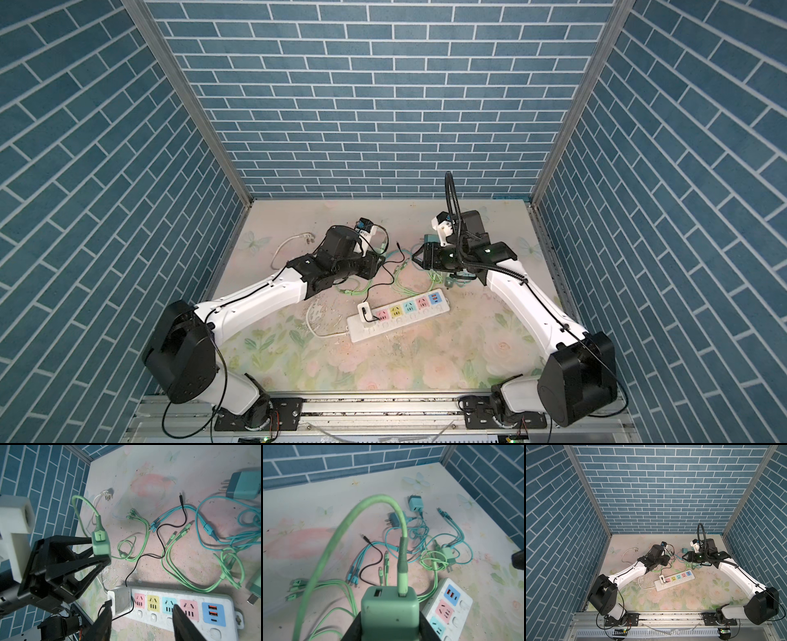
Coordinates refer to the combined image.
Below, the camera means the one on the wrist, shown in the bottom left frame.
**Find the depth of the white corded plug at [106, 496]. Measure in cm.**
49.7

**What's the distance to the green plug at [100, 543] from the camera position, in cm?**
15.0

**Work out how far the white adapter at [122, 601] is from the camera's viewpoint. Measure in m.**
0.283

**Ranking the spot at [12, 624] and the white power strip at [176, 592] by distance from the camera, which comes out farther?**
spot at [12, 624]

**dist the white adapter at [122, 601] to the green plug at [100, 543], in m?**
0.194

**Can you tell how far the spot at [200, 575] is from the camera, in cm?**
23.3

